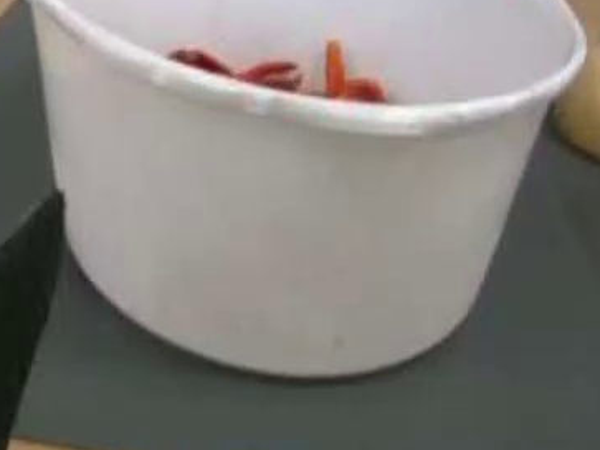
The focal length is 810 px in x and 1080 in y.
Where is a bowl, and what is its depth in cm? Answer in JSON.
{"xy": [293, 110], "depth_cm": 22.5}
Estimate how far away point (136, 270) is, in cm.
28.0
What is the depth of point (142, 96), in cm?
24.1
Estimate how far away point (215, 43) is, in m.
0.42
